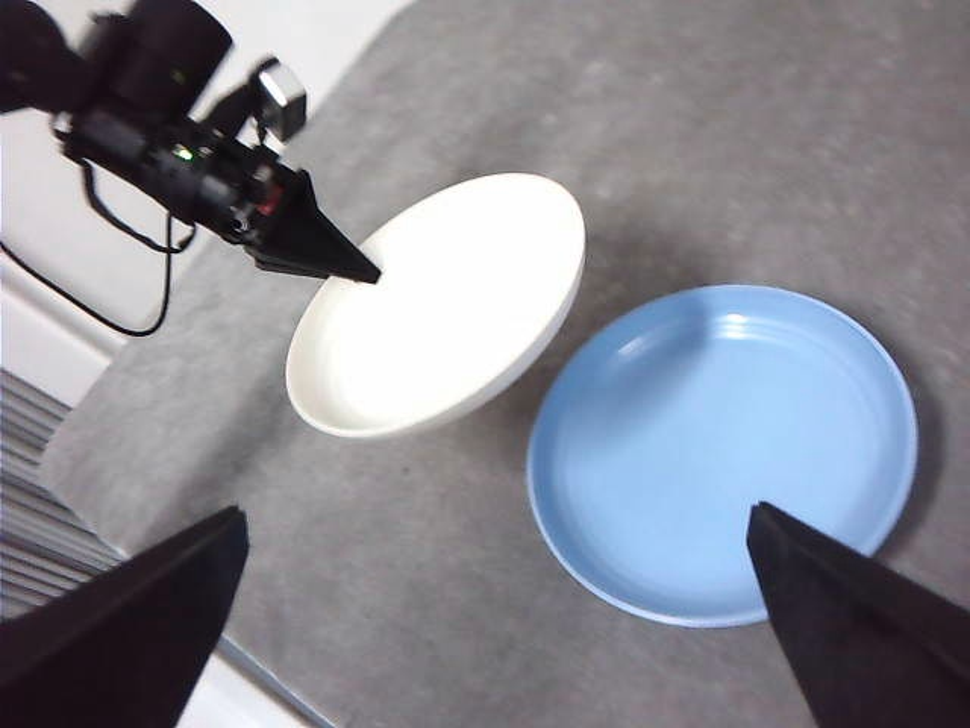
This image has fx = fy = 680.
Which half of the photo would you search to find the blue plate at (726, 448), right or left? right
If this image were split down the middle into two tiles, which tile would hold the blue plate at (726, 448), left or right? right
